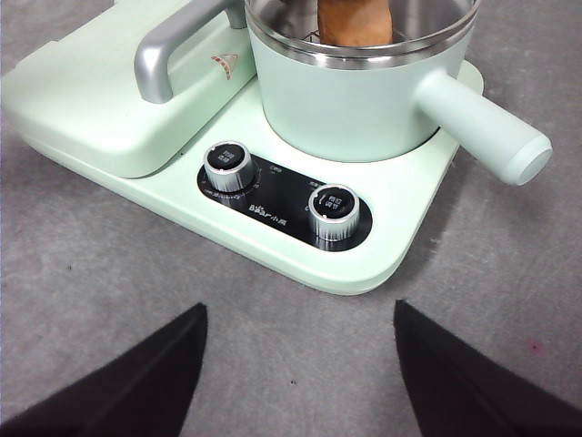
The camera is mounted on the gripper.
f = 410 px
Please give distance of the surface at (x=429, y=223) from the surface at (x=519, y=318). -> 9.4 cm
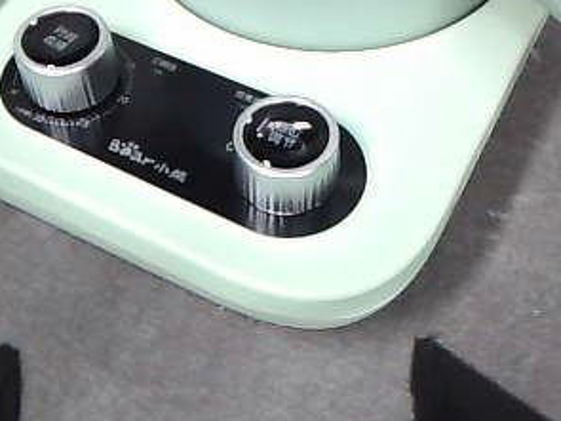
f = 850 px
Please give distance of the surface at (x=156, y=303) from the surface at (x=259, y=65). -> 9.4 cm
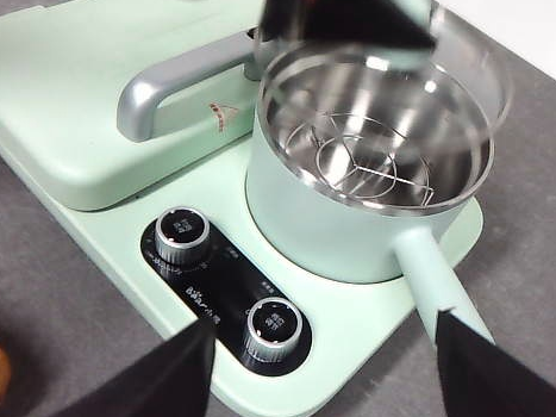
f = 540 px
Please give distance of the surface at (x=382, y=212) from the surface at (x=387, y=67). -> 13.4 cm
